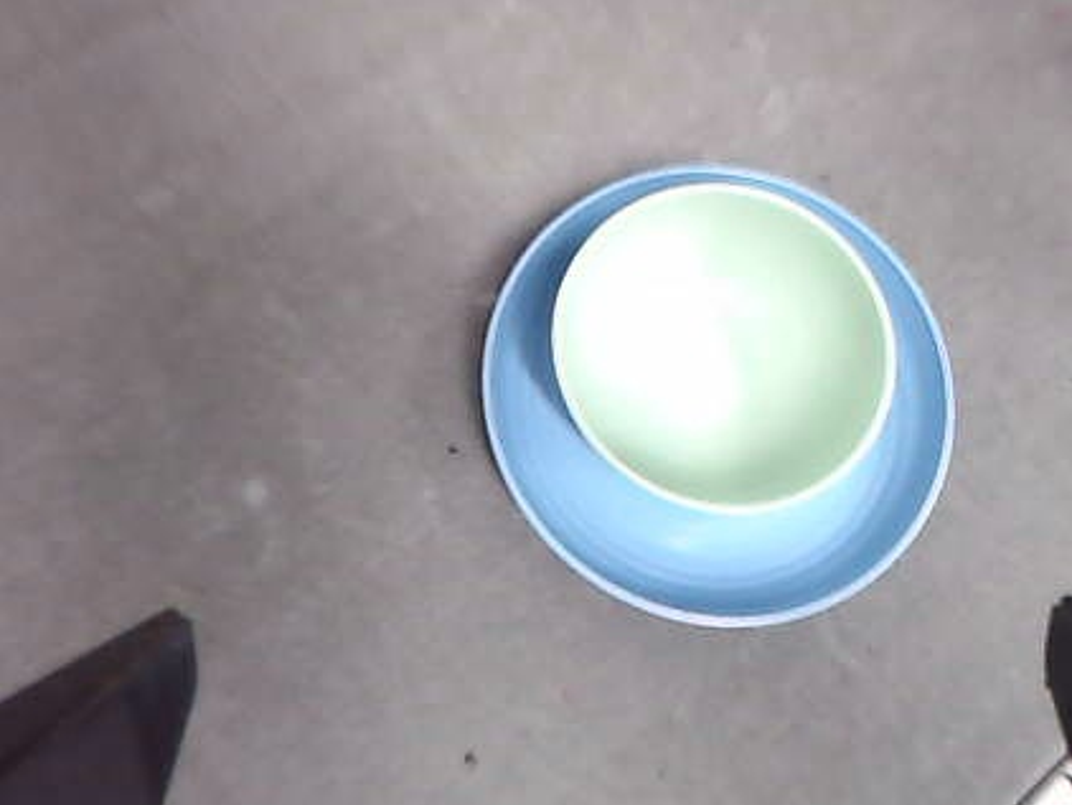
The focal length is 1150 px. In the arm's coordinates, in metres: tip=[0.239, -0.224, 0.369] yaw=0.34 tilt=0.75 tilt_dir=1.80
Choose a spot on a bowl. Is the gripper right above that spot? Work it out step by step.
Bowl: pixel (727, 346)
Going straight down, the gripper lands at: (538, 780)
Error right in the picture ~ 0.078 m
Error up in the picture ~ 0.176 m
Picture right, in the arm's axes = (cos(yaw), sin(yaw)) = (cos(0.34), sin(0.34)) = (0.943, 0.333)
Picture up, in the arm's axes = (-sin(yaw), cos(yaw)) = (-0.333, 0.943)
Move = error right * picture right + error up * picture up = 0.078 * (0.943, 0.333) + 0.176 * (-0.333, 0.943) = (0.015, 0.192) m
New position = tip + move = (0.239, -0.224) + (0.015, 0.192) = (0.254, -0.032) m
Length of the move = sqrt(0.015**2 + 0.192**2) = 0.193 m
Lined up (within 0.02 m)? 0.193 >= 0.02, so no
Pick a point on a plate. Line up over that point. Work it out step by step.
Plate: pixel (786, 562)
Going straight down, the gripper lands at: (538, 780)
Error right in the picture ~ 0.099 m
Error up in the picture ~ 0.083 m
Picture right, in the arm's axes = (cos(yaw), sin(yaw)) = (cos(0.34), sin(0.34)) = (0.943, 0.333)
Picture up, in the arm's axes = (-sin(yaw), cos(yaw)) = (-0.333, 0.943)
Move = error right * picture right + error up * picture up = 0.099 * (0.943, 0.333) + 0.083 * (-0.333, 0.943) = (0.066, 0.111) m
New position = tip + move = (0.239, -0.224) + (0.066, 0.111) = (0.305, -0.113) m
Length of the move = sqrt(0.066**2 + 0.111**2) = 0.129 m
Lined up before the move (within 0.02 m)? 0.129 >= 0.02, so no
